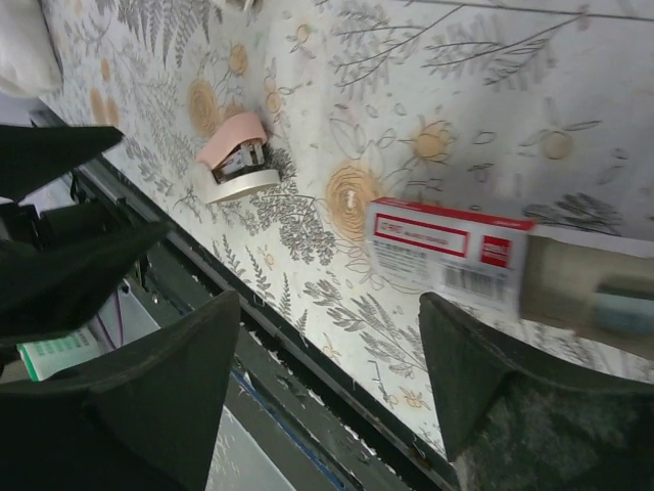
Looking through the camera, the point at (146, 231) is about 0.21m away.
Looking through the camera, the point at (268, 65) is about 0.22m away.
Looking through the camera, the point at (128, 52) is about 0.33m away.
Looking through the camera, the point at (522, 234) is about 0.13m away.
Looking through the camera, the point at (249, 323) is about 0.33m away.
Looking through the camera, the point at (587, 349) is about 0.15m away.
